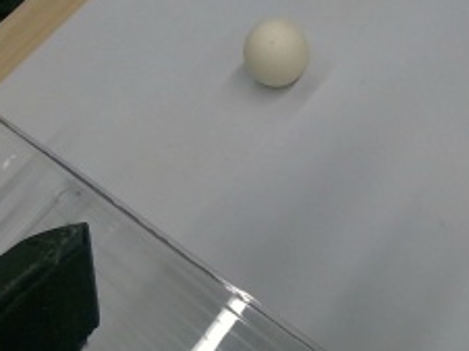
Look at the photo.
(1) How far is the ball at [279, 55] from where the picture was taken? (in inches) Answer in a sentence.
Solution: The camera sees the ball at [279, 55] at a depth of 10.5 inches.
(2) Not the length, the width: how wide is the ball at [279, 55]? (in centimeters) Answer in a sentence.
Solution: To grasp the ball at [279, 55], the gripper must open about 4.1 centimeters.
